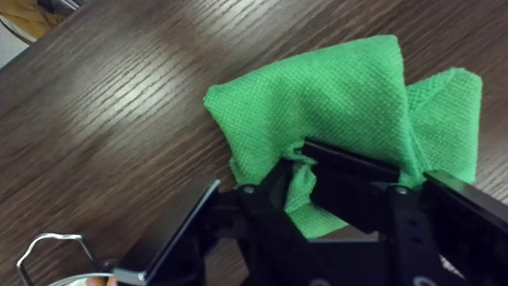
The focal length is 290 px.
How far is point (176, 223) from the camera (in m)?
0.10
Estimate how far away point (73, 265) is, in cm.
17.4
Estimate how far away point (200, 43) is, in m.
0.17
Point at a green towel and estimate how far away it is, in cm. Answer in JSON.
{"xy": [337, 95], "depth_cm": 12.8}
